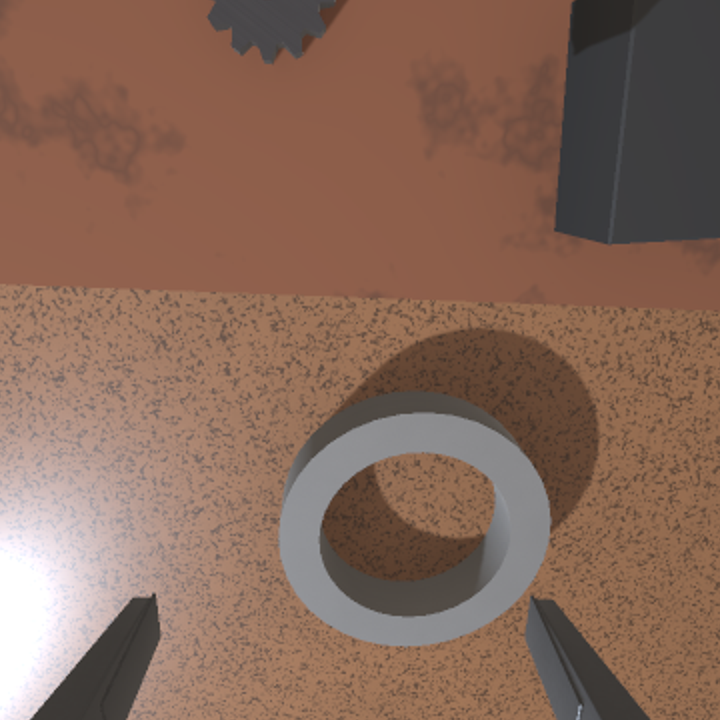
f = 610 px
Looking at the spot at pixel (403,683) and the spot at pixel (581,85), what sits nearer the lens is the spot at pixel (581,85).
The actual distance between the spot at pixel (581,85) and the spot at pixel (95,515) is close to 240mm.
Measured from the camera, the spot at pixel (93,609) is 263mm away.
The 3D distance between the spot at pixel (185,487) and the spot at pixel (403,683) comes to 147mm.
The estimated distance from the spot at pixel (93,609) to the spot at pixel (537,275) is 237mm.
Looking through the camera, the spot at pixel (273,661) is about 276mm away.
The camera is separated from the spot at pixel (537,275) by 231mm.
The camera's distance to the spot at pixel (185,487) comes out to 248mm.
